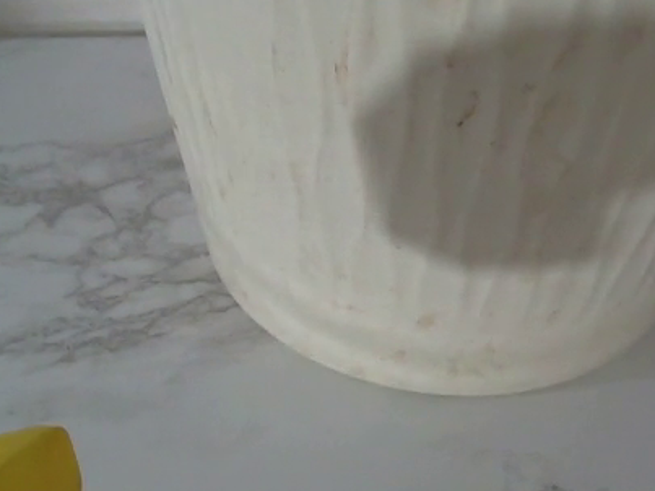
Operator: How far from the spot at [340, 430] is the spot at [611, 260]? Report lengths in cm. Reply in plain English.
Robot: That's roughly 10.5 centimetres.
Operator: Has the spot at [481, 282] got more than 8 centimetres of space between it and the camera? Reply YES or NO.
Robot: YES
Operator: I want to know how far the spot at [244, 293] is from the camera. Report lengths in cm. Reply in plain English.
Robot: About 24.7 centimetres.
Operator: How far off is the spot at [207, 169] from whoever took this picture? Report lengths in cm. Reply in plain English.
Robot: Roughly 20.5 centimetres.
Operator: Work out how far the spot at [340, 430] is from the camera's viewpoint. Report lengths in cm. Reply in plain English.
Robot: It's roughly 22.0 centimetres from the lens.
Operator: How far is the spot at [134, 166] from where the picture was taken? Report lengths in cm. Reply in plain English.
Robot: Roughly 33.1 centimetres from the viewpoint.
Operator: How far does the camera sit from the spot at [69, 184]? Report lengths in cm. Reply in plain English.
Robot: Around 32.1 centimetres.
